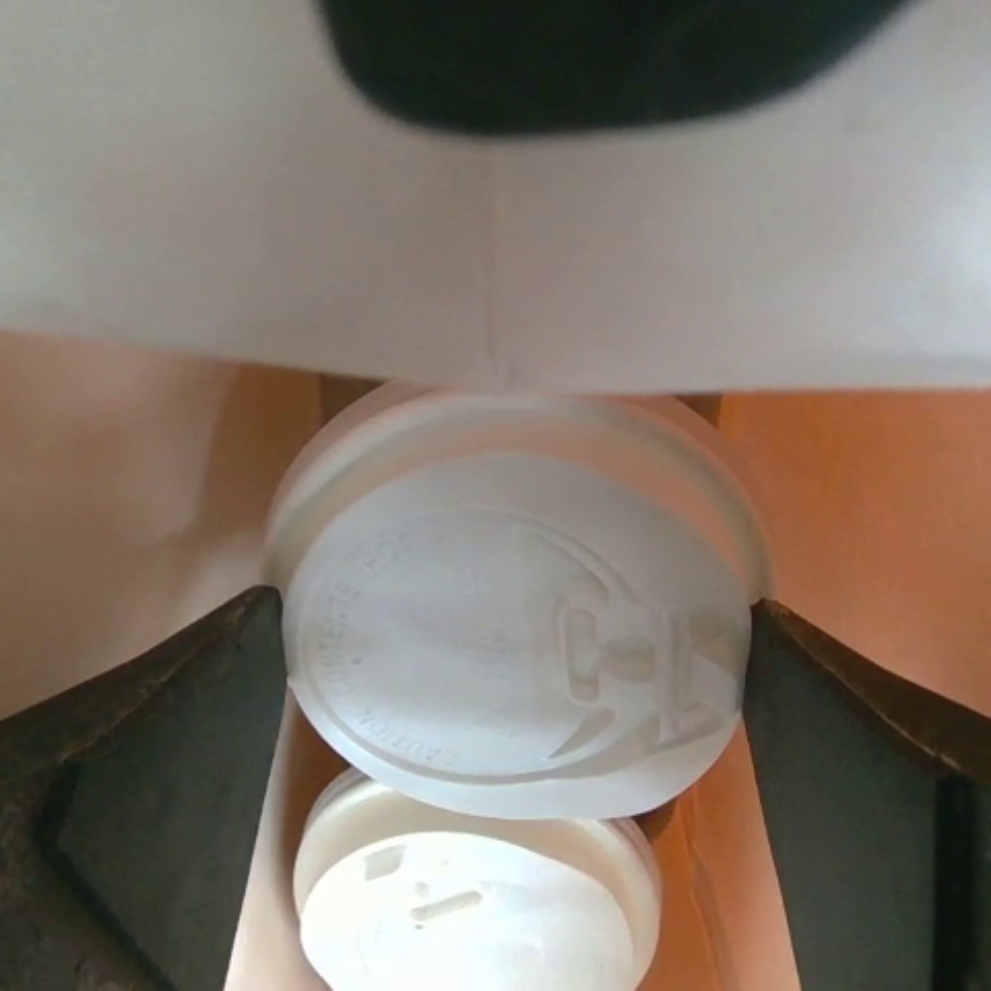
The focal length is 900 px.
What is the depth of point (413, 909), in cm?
16.3
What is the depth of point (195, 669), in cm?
10.8
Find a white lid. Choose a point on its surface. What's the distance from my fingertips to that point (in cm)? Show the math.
Where the fingertips would meet: at (511, 615), depth ~ 14.9 cm
White lid: at (519, 541), depth ~ 13.2 cm
Forward = object depth - fingertip depth = 13.2 - 14.9 = -1.7 cm
Right of the fingertips ~ 0.1 cm
Down from the fingertips ~ -1.3 cm
Total distance = sqrt(forward**2 + right**2 + down**2) = sqrt((-1.7)**2 + 0.1**2 + (-1.3)**2) = 2.1 cm
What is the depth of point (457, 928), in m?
0.165
